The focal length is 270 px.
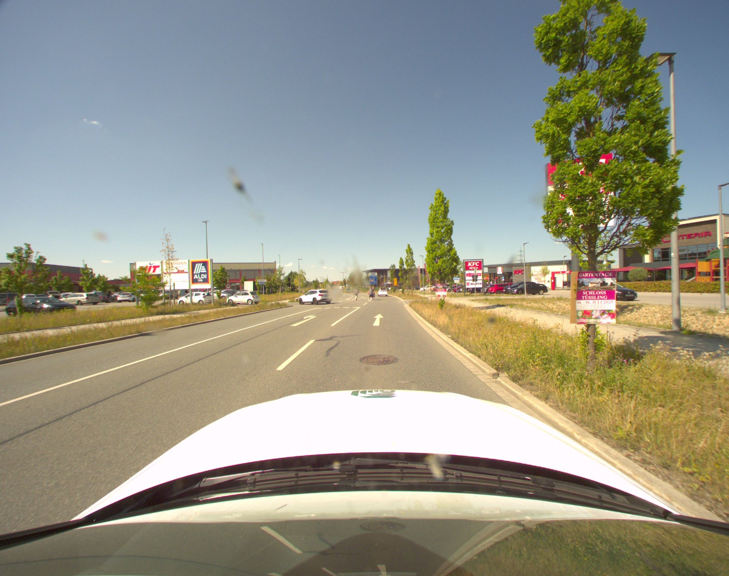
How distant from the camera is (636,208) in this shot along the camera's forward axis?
3.91 m

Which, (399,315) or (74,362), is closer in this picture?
(74,362)

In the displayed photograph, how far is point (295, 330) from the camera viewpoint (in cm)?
1023

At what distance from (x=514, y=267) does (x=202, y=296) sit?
6947 centimetres

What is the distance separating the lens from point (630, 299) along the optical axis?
67.8ft

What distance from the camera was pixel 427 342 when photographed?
7421 mm

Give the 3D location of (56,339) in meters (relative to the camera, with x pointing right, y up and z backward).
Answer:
(-9.57, -1.61, -8.32)

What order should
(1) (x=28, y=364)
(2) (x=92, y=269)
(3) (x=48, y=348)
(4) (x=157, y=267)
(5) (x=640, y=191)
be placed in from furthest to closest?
1. (2) (x=92, y=269)
2. (4) (x=157, y=267)
3. (3) (x=48, y=348)
4. (1) (x=28, y=364)
5. (5) (x=640, y=191)

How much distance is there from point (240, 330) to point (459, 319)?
826 centimetres

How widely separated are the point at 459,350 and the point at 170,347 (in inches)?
309

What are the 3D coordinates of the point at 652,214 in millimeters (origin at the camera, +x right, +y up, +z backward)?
(4011, 1006, -3860)

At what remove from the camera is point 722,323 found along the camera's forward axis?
12018mm

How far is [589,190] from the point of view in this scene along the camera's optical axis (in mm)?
3972

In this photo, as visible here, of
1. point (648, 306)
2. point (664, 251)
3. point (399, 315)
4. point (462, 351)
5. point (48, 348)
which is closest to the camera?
point (462, 351)

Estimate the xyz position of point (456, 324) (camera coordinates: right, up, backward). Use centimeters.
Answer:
(280, -121, -878)

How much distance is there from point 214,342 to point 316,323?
180 inches

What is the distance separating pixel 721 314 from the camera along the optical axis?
41.0 ft

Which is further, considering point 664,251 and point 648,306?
point 664,251

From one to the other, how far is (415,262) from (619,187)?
3221 cm

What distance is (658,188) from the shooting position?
3773 millimetres

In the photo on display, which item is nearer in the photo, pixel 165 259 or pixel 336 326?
pixel 336 326

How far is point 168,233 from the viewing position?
2167cm

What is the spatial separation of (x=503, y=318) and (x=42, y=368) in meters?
13.0
